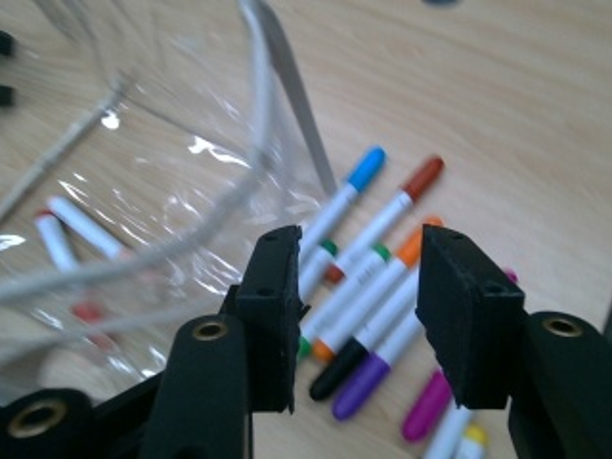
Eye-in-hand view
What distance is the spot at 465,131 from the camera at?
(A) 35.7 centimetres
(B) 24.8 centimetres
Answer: A
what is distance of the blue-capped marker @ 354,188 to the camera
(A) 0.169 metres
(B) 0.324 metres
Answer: B
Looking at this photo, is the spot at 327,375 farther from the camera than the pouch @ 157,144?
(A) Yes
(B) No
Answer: B
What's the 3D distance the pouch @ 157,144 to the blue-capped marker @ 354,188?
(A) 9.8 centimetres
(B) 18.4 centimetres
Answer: B
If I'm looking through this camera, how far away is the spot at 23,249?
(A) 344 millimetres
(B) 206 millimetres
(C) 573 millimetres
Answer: A
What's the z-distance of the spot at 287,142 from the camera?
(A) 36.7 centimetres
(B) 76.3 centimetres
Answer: A
